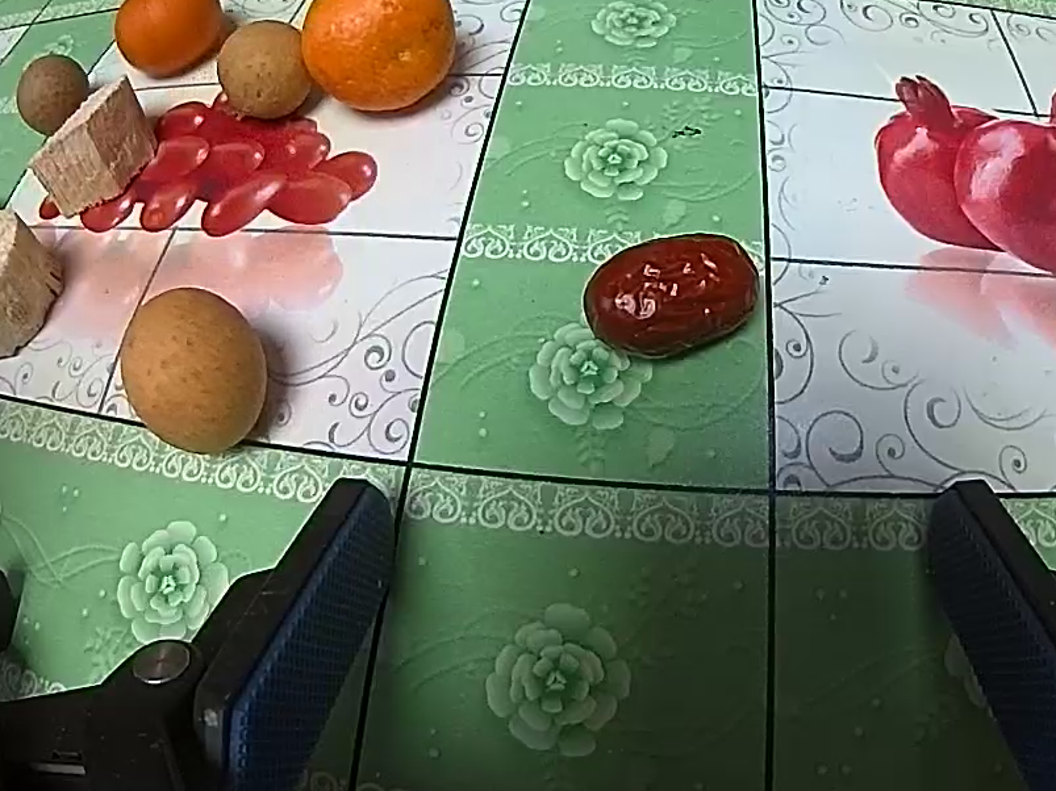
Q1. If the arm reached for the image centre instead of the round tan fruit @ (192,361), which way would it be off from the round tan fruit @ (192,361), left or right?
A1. right

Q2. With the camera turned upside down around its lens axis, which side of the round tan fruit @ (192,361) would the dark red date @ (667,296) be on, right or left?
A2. left

